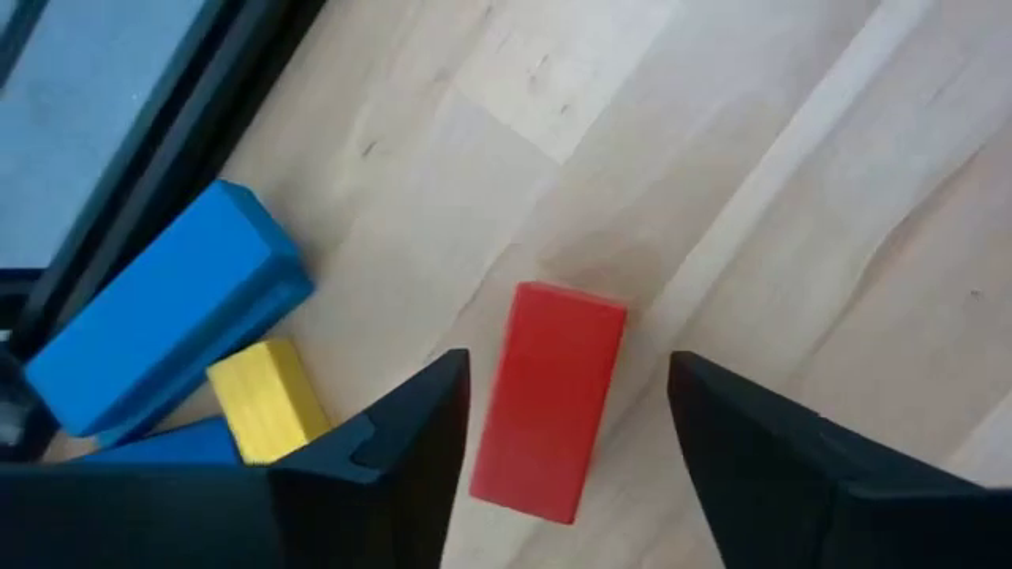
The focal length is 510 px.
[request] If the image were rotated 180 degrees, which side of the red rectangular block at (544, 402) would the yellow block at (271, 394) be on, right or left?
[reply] right
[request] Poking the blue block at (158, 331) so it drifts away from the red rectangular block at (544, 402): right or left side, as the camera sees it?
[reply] right
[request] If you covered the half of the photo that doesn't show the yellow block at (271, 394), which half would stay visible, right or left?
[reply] left
